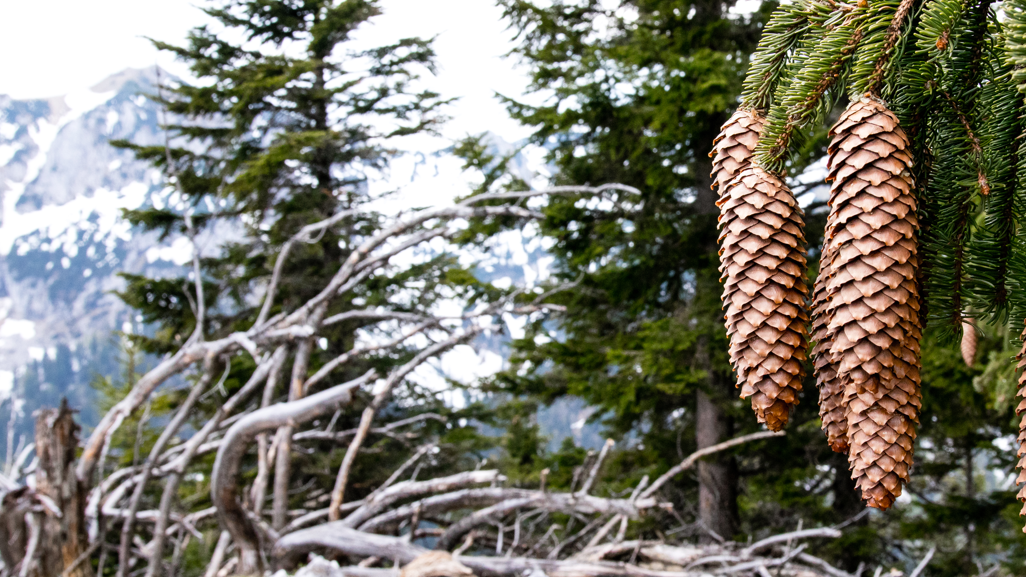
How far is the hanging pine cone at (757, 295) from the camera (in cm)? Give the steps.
Edges: (760, 168), (770, 430)
Real span ≈ 29.5 cm
Apparent span = √((770 - 760)² + (430 - 168)²) = 262 px
Focal length ≈ 720 px
Distance = focal length · real span / apparent span = 720 · 29.5 / 262 = 81.1 cm
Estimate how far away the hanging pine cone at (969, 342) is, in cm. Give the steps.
Edges: (970, 319), (967, 366)
Real span ≈ 7.8 cm
Apparent span = √((970 - 967)² + (366 - 319)²) = 47 px
Distance = focal length · real span / apparent span = 720 · 7.8 / 47 = 119.5 cm
